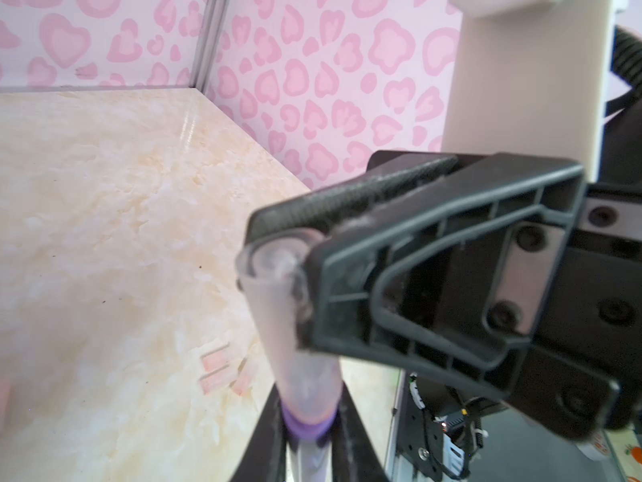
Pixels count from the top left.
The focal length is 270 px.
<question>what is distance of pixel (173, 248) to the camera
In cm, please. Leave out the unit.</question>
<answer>36.1</answer>
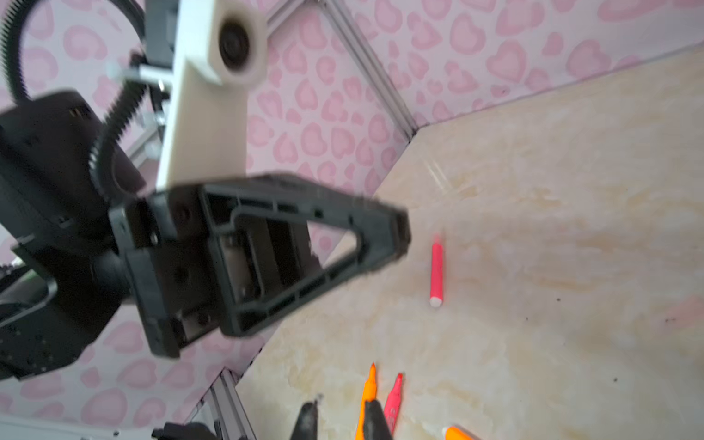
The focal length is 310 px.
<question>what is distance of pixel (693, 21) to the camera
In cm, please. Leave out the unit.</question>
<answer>43.8</answer>
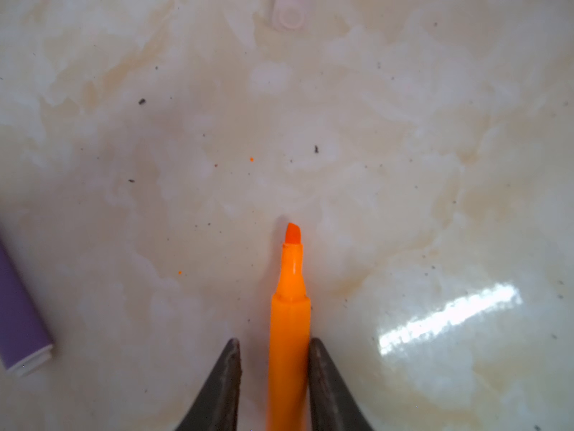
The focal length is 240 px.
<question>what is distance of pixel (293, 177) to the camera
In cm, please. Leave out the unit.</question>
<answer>9.9</answer>
